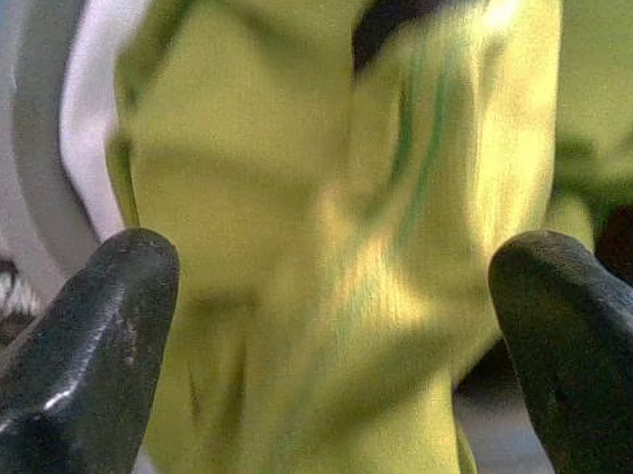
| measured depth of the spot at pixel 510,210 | 0.12 m. |
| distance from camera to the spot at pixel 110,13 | 0.25 m. |
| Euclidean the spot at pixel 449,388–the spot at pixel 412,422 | 0.01 m. |
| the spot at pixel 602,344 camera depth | 0.07 m. |
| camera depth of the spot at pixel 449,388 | 0.11 m. |
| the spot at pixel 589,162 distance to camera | 0.19 m. |
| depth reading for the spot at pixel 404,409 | 0.10 m. |
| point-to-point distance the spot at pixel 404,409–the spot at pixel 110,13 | 0.23 m. |
